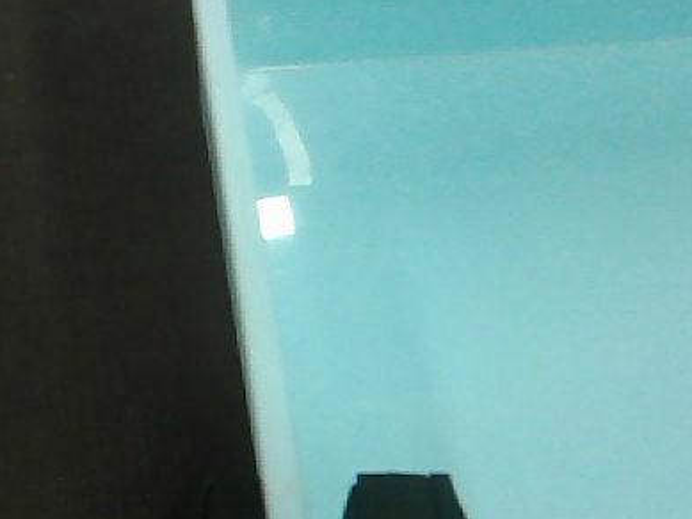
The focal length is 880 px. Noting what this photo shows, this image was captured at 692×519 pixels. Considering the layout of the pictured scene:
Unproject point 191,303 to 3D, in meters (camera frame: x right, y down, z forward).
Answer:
(-0.045, 0.013, 0.252)

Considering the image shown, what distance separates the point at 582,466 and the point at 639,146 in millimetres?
89

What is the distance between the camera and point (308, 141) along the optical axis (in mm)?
245

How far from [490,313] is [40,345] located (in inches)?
5.16

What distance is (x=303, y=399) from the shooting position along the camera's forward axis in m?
0.225

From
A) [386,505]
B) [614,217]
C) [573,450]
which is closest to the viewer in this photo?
[386,505]

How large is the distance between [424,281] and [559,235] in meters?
0.038

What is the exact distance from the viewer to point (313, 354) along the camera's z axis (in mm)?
227

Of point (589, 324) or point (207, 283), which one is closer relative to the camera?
point (589, 324)

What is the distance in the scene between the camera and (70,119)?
11.20 inches

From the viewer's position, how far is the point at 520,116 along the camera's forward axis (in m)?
0.242

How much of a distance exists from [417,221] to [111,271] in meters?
0.096

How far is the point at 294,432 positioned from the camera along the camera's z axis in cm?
22.3

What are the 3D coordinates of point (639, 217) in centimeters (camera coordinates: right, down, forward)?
(7.8, -1.1, 23.8)

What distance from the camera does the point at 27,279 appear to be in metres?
0.263

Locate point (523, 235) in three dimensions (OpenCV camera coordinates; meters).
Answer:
(0.046, -0.006, 0.232)

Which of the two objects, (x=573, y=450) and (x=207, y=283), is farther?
(x=207, y=283)

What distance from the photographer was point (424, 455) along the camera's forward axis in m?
0.215

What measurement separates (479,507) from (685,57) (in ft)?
0.455

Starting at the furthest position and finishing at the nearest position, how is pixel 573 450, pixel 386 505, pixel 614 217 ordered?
pixel 614 217 > pixel 573 450 > pixel 386 505

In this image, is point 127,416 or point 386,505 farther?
point 127,416

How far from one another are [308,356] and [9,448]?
91 millimetres

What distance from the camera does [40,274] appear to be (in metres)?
0.264
